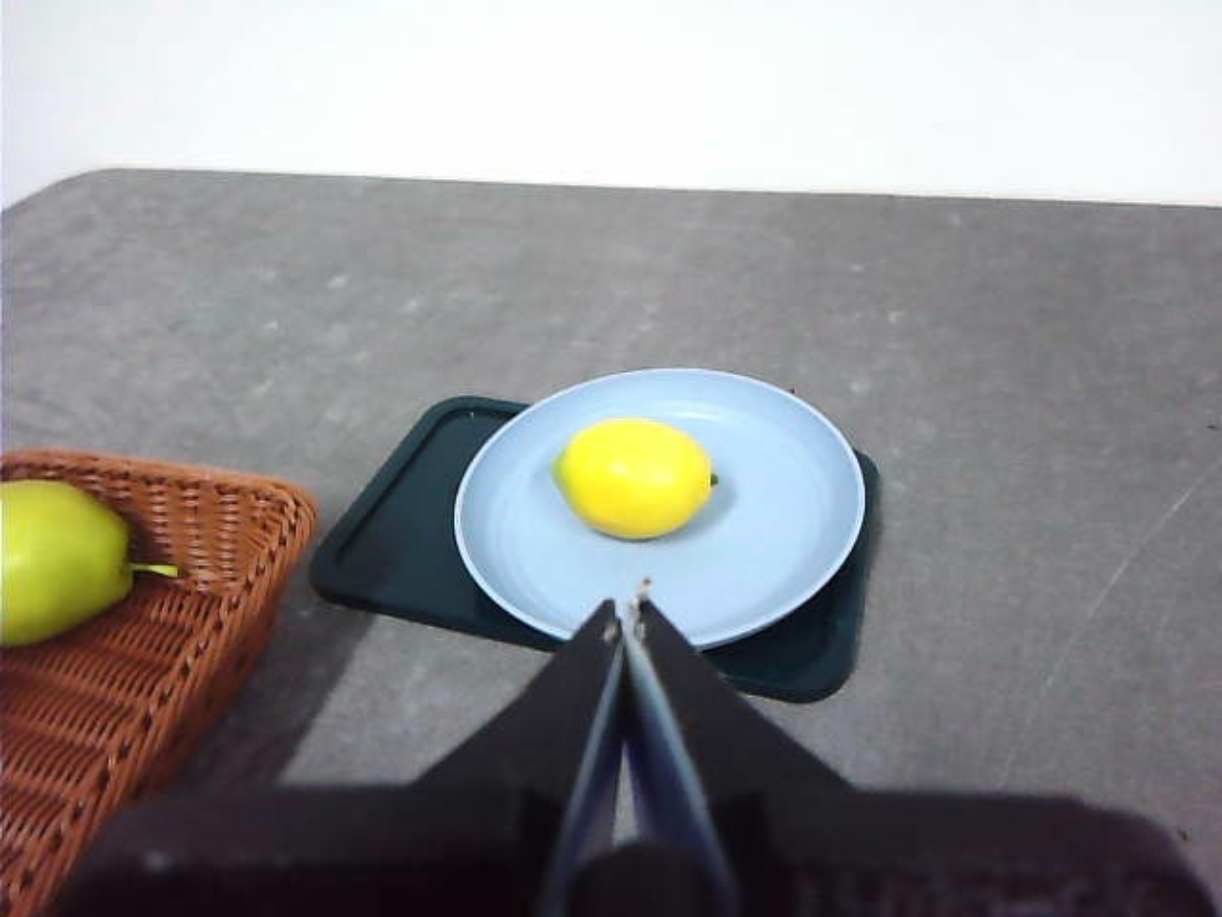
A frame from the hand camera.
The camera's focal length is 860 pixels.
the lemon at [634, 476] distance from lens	15.5 inches
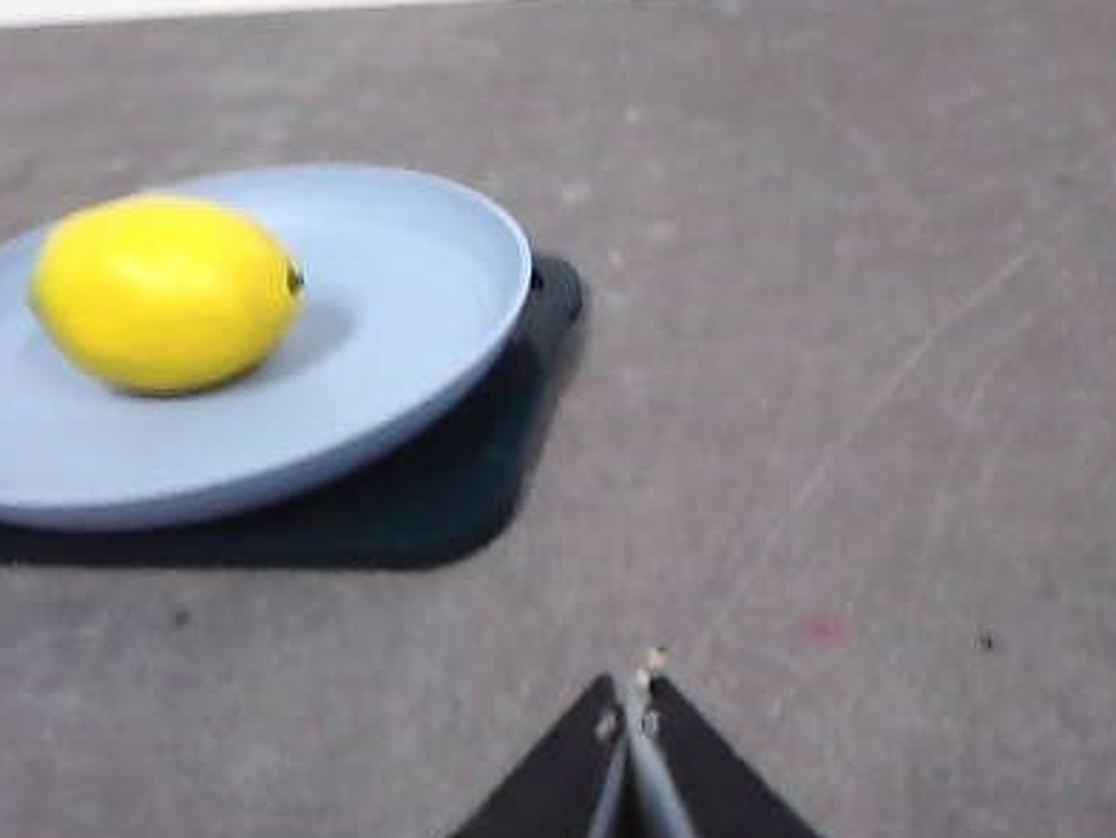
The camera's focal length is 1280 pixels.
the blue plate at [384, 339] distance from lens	16.0 inches
